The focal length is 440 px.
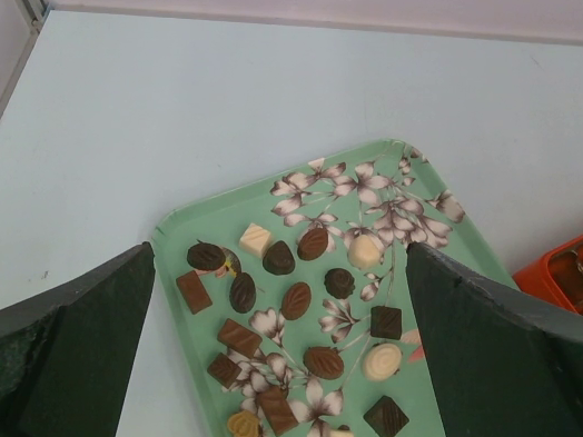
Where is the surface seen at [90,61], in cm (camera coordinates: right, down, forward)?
(-25.5, -19.9, 53.6)

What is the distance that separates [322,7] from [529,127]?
31.9cm

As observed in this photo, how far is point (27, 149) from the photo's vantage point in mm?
465

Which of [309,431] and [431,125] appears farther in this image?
[431,125]

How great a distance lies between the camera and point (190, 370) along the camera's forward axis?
0.363m

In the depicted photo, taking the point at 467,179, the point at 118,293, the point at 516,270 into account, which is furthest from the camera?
the point at 467,179

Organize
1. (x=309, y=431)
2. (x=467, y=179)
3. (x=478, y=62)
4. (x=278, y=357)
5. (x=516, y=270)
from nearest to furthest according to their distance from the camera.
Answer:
(x=309, y=431)
(x=278, y=357)
(x=516, y=270)
(x=467, y=179)
(x=478, y=62)

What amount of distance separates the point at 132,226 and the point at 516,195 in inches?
16.40

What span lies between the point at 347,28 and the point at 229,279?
0.409m

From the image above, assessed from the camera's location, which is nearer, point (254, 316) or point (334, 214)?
point (254, 316)

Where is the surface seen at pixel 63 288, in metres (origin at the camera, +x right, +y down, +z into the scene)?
(-0.055, 0.017, 0.104)

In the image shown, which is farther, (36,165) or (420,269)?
(36,165)

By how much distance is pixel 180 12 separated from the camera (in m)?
0.602

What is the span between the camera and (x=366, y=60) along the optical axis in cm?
57.3

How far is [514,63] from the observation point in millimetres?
593

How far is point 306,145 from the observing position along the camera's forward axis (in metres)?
0.497

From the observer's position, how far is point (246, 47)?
56.9 centimetres

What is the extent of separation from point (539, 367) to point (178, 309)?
1.157 feet

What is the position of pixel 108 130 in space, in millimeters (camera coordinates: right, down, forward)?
(-208, -100, 486)

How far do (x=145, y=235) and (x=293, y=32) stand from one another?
1.146 ft

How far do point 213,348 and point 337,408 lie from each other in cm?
11.6

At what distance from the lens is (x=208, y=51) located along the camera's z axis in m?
0.560

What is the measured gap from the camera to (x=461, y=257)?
1.451 ft
